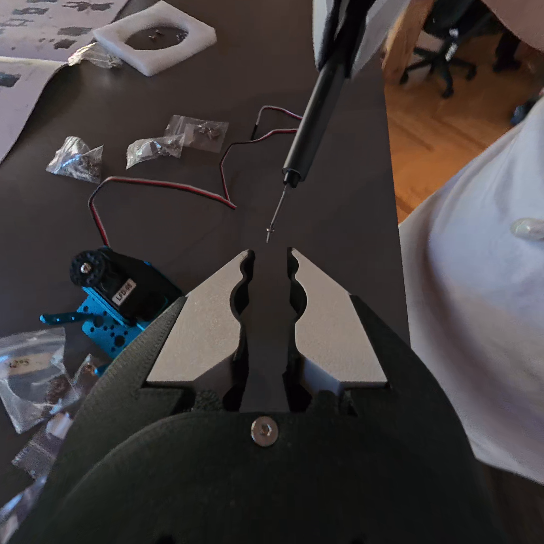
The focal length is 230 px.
Prompt: What's the range from the camera to the spot at [299, 320]? Answer in centimetres. Return JSON.
Response: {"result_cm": 8.3}

Prompt: What's the range from the camera to the spot at [340, 409]? Answer in centimetres. Return JSON.
Response: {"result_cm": 6.5}

Prompt: What's the range from the camera to the screwdriver at [312, 118]? Answer in centimetres. Return JSON.
Response: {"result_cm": 14.6}

Prompt: What's the range from the camera to the spot at [375, 414]? Answer in centimetres. Return JSON.
Response: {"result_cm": 5.6}

Prompt: What's the range from the camera to the blue bracket at [108, 330]? Answer in centimetres. Return JSON.
Response: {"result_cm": 15.8}

